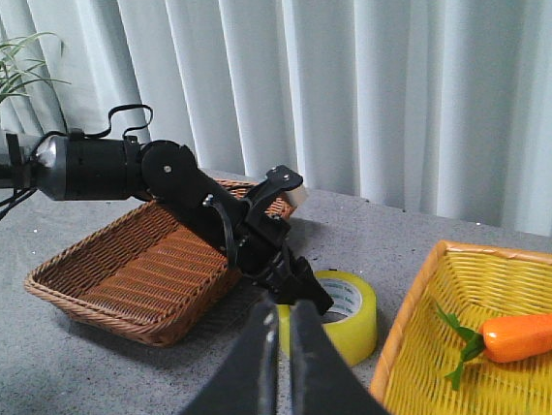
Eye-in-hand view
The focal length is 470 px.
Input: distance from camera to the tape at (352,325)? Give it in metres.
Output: The tape at (352,325) sits about 0.478 m away.
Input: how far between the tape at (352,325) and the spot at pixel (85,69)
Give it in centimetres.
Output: Somewhere around 96.0 cm.
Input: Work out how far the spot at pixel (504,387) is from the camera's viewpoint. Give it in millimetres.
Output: 429 mm from the camera.
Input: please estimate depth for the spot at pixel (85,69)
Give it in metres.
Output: About 1.141 m from the camera.
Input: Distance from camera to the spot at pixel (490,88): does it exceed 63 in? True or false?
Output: False.
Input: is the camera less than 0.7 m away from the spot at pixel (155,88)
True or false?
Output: False.
